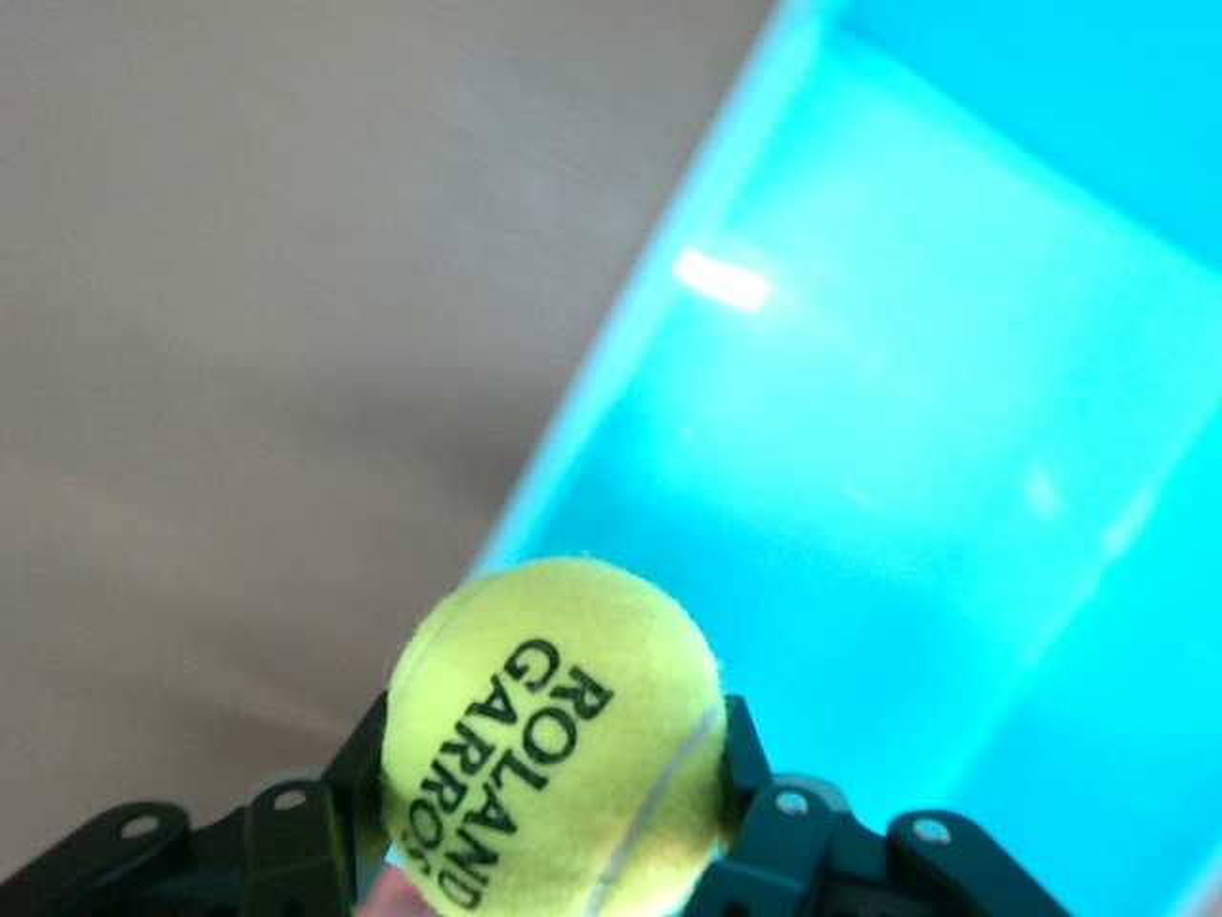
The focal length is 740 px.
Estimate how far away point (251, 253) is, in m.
0.281
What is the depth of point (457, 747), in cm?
11.7
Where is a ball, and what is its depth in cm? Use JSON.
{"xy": [554, 746], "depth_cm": 11.4}
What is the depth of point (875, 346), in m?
0.293
